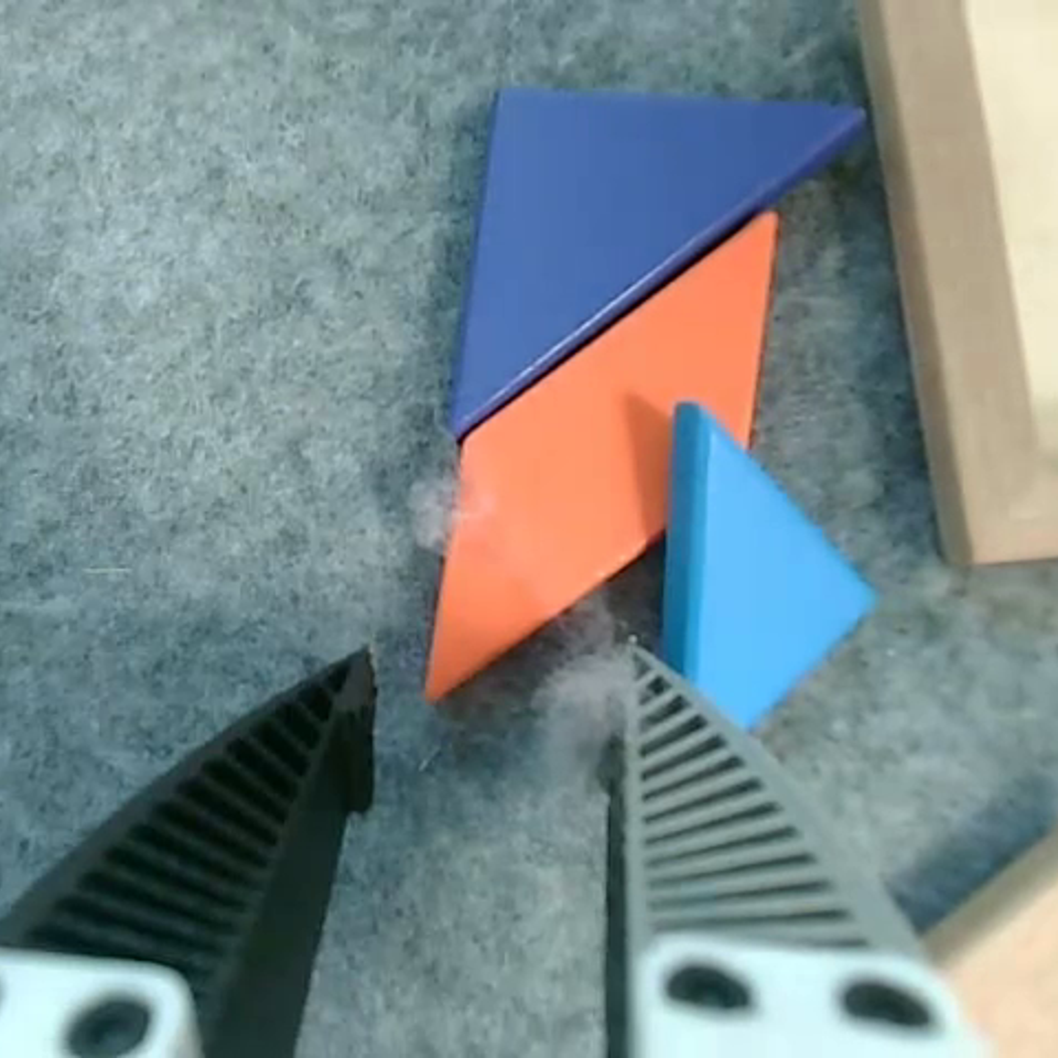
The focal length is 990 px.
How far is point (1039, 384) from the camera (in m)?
0.123
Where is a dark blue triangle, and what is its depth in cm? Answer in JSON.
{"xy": [620, 208], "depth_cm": 12.7}
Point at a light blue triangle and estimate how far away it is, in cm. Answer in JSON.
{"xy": [750, 583], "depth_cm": 11.5}
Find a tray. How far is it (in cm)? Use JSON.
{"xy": [984, 263], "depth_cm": 11.9}
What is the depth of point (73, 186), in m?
0.152
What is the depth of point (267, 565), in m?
0.141
